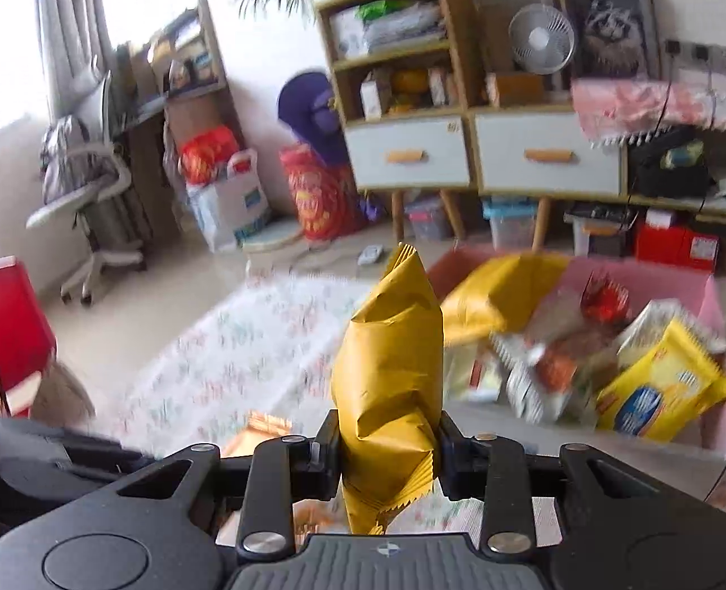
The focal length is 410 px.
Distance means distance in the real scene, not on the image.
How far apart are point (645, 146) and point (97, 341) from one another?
5.888 feet

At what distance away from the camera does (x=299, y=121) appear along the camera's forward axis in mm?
1239

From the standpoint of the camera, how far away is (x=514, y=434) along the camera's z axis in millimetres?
205

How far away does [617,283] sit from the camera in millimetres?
311

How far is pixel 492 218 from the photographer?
111.2 cm

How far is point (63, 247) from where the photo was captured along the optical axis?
2015mm

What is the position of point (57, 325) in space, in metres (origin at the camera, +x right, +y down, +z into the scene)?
(-1.454, 0.119, 1.589)

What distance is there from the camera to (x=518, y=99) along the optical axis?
0.88 m

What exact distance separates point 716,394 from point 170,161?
1.93 meters

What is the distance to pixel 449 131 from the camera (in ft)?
3.29

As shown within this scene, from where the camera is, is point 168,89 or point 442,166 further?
point 168,89

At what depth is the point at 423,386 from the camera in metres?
0.12

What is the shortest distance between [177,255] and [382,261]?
1.13 m

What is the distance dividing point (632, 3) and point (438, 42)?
0.56m

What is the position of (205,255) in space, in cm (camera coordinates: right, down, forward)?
(-69.1, -18.0, 174.5)

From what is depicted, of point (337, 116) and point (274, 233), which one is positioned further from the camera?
point (274, 233)

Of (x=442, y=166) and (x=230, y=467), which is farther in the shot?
(x=442, y=166)
